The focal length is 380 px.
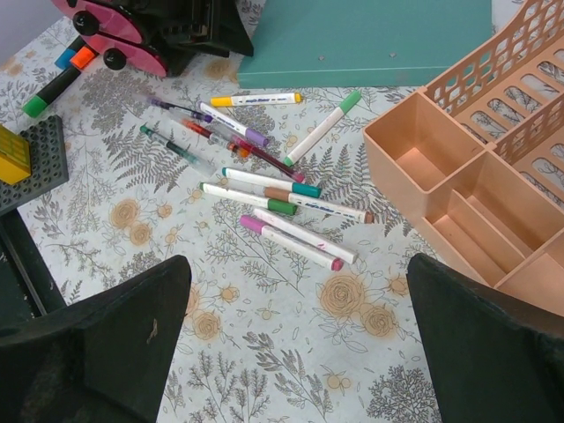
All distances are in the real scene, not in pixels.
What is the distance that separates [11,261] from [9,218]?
72 millimetres

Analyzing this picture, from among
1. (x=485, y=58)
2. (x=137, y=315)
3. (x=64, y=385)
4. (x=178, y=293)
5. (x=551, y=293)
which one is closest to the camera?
(x=64, y=385)

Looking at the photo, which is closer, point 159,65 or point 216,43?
point 216,43

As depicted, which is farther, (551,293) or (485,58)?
(485,58)

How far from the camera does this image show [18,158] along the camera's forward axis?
0.527 meters

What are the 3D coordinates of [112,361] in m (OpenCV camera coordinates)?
(-0.040, 0.035, 0.090)

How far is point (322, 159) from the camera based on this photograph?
43.5cm

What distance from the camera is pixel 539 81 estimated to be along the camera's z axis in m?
0.395

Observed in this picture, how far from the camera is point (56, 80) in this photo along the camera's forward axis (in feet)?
2.022

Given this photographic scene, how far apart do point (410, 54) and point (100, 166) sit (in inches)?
16.72

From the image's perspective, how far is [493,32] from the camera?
443mm

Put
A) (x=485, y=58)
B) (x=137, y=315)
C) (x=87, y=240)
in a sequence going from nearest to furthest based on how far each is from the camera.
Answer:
(x=137, y=315)
(x=485, y=58)
(x=87, y=240)

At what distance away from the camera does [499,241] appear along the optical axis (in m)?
0.293

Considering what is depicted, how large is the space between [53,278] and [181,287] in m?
0.417

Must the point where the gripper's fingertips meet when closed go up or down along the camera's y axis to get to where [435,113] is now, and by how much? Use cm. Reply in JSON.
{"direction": "up", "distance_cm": 10.6}

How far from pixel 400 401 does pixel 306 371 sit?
0.085 meters

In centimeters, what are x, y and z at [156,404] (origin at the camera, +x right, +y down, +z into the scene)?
(-3.8, 5.9, 11.7)

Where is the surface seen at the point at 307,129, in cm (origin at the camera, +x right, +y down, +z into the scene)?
(3.1, -9.8, 45.9)

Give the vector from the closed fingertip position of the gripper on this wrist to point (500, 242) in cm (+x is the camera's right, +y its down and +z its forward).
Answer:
(16.6, 0.5, 14.1)

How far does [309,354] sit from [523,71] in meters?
0.375

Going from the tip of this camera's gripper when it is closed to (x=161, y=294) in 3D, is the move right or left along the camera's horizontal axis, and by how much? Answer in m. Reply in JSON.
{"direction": "left", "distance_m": 0.044}

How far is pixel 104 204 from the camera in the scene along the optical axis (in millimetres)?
498

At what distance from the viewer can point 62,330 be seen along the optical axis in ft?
0.257

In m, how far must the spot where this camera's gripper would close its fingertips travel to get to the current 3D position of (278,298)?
0.242

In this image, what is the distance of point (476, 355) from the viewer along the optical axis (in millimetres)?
88

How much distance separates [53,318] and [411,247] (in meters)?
0.329
